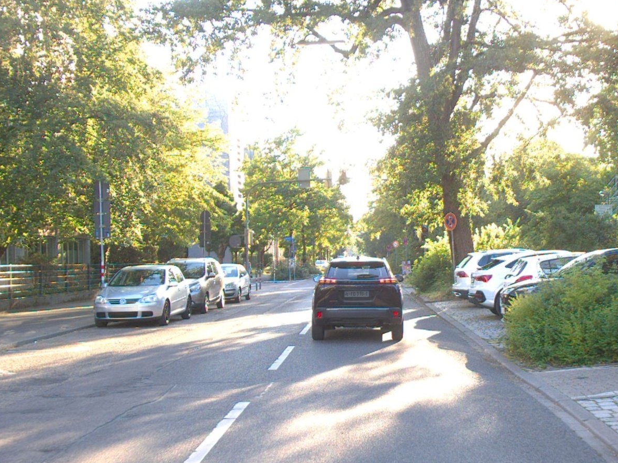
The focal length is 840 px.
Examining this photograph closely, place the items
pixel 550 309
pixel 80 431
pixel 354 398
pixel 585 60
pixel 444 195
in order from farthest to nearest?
pixel 444 195, pixel 585 60, pixel 550 309, pixel 354 398, pixel 80 431

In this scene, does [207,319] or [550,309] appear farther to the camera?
[207,319]

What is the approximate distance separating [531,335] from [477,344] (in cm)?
260

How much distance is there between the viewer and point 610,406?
8.55 meters

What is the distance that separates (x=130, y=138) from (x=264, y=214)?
152 feet

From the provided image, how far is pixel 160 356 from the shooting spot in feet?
46.6

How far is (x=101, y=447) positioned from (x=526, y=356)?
7.99 meters

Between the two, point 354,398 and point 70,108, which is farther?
point 70,108

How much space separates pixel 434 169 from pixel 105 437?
20589 mm

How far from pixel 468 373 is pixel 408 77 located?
15.1m

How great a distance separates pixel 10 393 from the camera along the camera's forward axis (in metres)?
10.8

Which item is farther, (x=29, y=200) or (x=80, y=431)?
(x=29, y=200)

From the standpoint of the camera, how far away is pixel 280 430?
25.1 ft

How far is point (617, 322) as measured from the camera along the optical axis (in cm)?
1181

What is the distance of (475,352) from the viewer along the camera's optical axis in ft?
45.9

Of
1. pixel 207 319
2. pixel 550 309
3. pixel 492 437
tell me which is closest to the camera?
pixel 492 437

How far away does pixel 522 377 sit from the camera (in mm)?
11128

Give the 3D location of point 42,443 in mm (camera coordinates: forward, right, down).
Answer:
(7330, -2242, 1715)

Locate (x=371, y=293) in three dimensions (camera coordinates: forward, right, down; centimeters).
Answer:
(1523, 113, 107)

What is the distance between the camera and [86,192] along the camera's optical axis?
23.9 metres

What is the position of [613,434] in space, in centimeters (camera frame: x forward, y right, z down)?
(733, 273, 175)

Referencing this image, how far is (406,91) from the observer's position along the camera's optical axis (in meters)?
25.1

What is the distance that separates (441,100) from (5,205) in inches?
512
